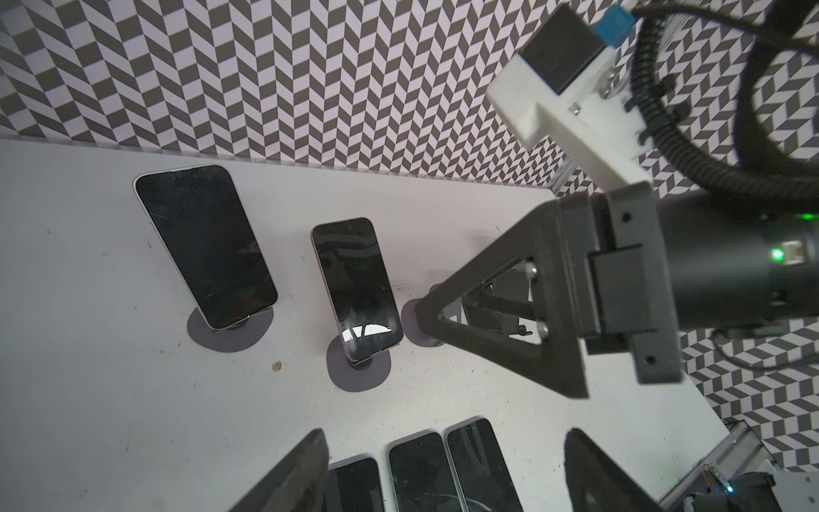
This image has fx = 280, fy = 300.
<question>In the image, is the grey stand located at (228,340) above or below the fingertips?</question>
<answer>above</answer>
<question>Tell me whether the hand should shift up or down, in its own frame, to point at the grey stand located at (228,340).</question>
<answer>down</answer>
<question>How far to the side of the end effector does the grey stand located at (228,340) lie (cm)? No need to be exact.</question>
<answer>left 25 centimeters</answer>
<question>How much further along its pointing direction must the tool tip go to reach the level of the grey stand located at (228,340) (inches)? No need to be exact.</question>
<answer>9 inches</answer>
